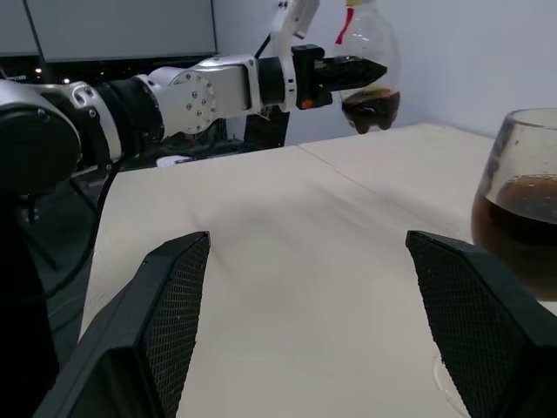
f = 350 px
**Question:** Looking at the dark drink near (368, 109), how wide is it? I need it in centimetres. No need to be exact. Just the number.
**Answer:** 6

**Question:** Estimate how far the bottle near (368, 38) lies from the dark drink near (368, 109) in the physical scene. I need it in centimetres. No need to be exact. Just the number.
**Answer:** 7

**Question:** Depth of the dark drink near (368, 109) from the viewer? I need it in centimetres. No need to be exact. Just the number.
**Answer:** 39

